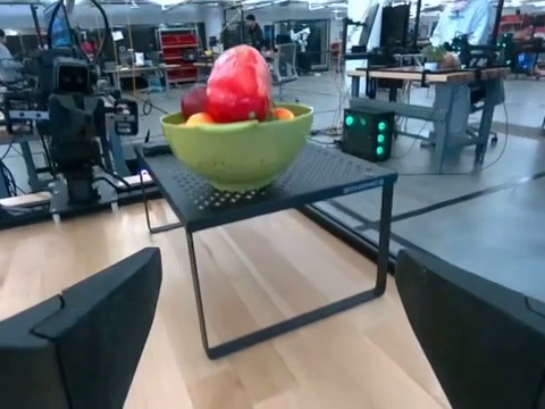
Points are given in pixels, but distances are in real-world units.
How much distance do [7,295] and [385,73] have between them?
12.047ft

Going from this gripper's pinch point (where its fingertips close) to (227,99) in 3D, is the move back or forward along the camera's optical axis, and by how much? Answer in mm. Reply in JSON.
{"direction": "forward", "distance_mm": 194}

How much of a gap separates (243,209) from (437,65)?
343.0cm

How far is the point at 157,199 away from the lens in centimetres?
75.8

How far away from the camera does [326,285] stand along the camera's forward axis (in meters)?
0.476

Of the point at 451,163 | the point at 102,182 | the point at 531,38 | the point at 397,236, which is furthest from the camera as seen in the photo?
the point at 531,38

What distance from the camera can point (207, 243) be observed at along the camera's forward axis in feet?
1.918

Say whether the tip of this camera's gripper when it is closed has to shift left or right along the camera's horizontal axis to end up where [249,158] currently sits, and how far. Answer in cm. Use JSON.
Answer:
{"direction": "left", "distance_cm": 2.3}

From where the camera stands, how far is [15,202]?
2.508ft

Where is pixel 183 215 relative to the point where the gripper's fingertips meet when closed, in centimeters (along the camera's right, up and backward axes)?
(-8.1, 0.9, -20.8)

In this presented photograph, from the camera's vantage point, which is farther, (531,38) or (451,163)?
(531,38)

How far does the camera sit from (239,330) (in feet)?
1.323

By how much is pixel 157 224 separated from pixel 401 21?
13.225 feet

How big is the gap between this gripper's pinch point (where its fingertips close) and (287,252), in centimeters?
44.6

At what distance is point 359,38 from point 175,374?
14.842 ft

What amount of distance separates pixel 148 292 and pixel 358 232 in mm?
499

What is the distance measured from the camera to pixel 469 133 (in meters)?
3.569

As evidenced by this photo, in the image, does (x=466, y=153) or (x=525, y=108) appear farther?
(x=525, y=108)

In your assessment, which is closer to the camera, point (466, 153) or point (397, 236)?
point (397, 236)

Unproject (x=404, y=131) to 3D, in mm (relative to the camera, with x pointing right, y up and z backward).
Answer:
(1390, 774, -3988)

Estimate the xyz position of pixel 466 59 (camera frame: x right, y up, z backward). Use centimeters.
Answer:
(164.1, 123.1, -322.6)

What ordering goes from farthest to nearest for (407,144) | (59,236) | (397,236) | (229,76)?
(407,144) > (397,236) > (59,236) > (229,76)

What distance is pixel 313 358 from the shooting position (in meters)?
0.365

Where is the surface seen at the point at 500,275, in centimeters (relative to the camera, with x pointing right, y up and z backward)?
(113.4, -35.5, -191.2)

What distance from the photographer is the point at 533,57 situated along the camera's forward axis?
5096mm

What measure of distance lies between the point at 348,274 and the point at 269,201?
0.688ft

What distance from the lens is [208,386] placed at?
33.5cm
